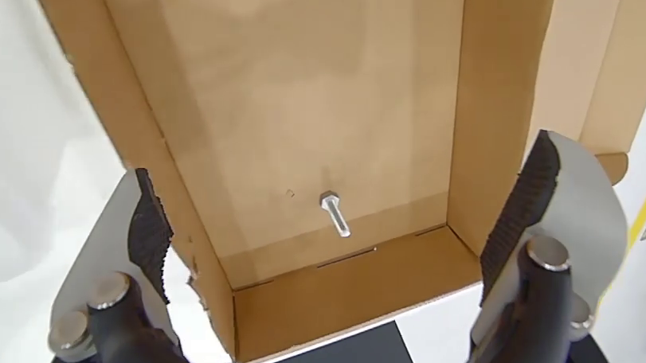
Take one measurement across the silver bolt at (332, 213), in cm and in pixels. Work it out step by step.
Real span: about 3.4 cm
Edge pixels: (326, 192), (340, 236)
Span in the image = sqrt((340 - 326)^2 + (236 - 192)^2) = 46 px
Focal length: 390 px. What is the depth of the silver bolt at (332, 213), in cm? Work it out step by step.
Depth = focal length * real span / span in the image = 390 * 3.4 / 46 = 28.8 cm
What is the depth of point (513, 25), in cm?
21.3
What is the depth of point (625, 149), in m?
0.425
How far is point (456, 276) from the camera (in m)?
0.315
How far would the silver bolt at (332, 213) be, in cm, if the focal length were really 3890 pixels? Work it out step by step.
Depth = focal length * real span / span in the image = 3890 * 3.4 / 46 = 287.5 cm
